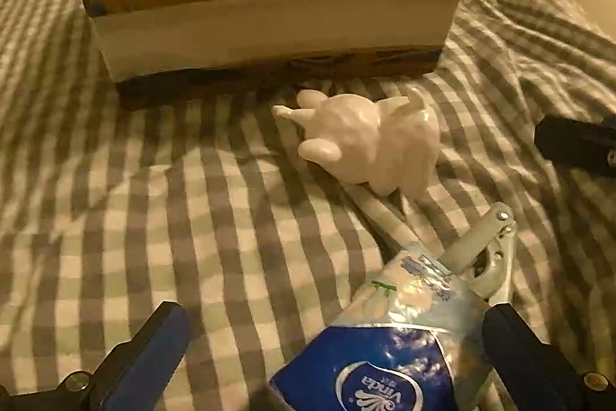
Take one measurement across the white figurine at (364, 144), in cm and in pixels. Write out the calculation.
True span ≈ 6.5 cm
Edge pixels: (300, 144), (441, 144)
Span in pixels = 441 - 300 = 141 px
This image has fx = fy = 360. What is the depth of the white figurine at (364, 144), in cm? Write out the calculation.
Distance from the camera = focal length × true span / span in pixels = 360 × 6.5 / 141 = 16.6 cm
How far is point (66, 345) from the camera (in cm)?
8.6
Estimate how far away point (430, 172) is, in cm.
16.6
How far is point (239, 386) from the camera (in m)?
0.103
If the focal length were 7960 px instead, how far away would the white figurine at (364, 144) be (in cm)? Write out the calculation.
Distance from the camera = focal length × true span / span in pixels = 7960 × 6.5 / 141 = 367.0 cm
